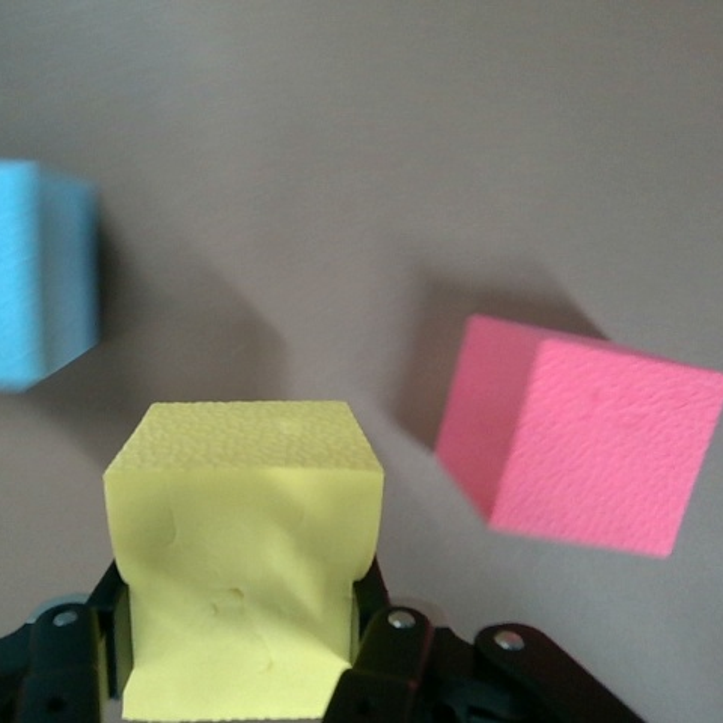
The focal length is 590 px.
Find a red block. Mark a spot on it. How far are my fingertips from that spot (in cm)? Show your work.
Where the fingertips would meet: pixel (248, 588), depth ≈ 16.4 cm
Red block: pixel (580, 439), depth ≈ 17.0 cm
Ahead = object depth - fingertip depth = 17.0 - 16.4 = 0.6 cm
Right of the fingertips ≈ 9.7 cm
Down from the fingertips ≈ -4.1 cm
Straight-line distance = √(ahead² + right² + down²) = √(0.6² + 9.7² + (-4.1)²) = 10.5 cm
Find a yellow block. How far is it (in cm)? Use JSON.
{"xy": [243, 558], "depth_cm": 12.6}
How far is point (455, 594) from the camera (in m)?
0.249
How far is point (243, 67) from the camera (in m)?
0.203
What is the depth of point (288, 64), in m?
0.203
